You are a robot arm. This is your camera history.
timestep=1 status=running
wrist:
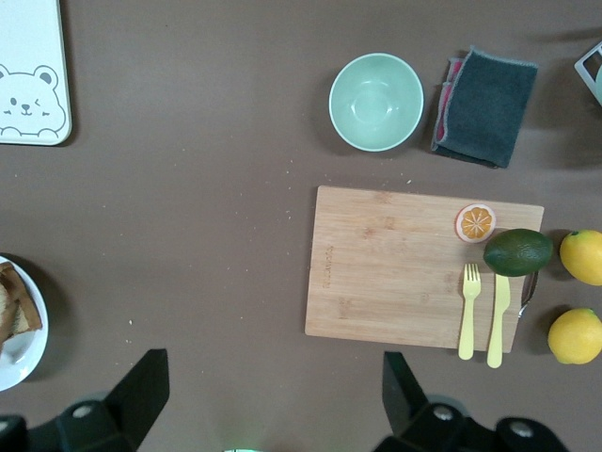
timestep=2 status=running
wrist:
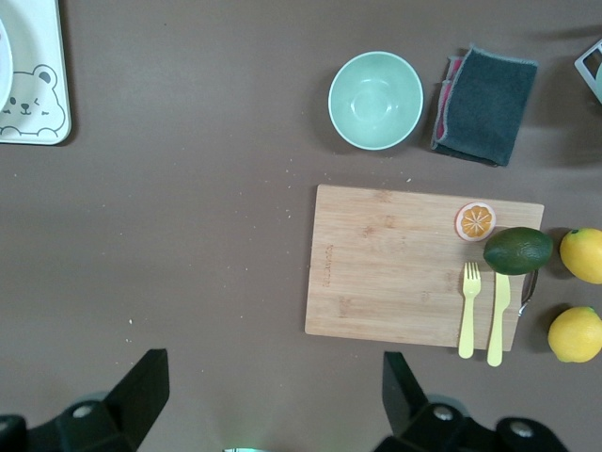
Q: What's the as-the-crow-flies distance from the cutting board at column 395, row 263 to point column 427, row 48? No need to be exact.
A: about 30 cm
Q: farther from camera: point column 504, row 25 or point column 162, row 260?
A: point column 162, row 260
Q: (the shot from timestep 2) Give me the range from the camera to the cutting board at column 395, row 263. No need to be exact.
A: about 54 cm
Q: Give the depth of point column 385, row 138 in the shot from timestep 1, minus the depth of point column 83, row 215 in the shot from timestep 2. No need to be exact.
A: -8 cm
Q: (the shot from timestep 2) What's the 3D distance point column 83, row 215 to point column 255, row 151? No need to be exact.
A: about 29 cm
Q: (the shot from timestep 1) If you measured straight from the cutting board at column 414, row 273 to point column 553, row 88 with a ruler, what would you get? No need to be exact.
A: about 32 cm
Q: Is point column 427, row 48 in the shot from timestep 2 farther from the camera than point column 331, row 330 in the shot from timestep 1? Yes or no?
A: no
